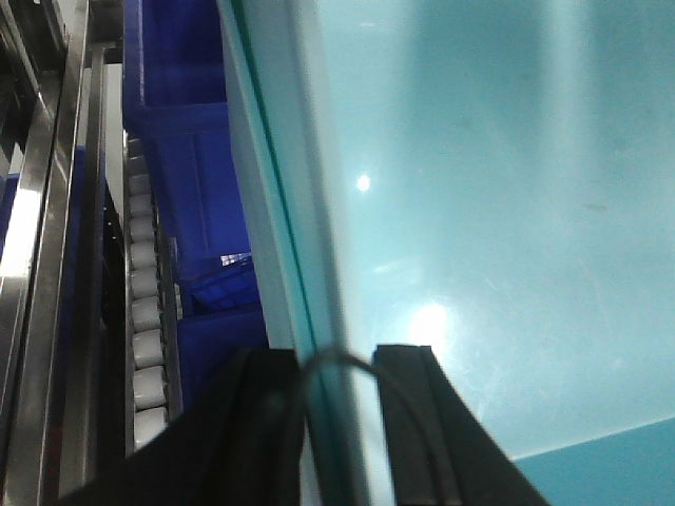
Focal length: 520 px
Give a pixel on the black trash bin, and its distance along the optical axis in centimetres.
Not found

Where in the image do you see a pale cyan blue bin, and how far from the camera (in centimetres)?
(x=475, y=212), 22 centimetres

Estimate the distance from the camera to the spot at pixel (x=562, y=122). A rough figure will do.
Approx. 23 centimetres

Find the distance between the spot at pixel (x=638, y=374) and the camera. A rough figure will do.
Approx. 23 centimetres

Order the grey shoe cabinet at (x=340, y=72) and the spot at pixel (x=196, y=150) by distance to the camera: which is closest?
Grey shoe cabinet not visible

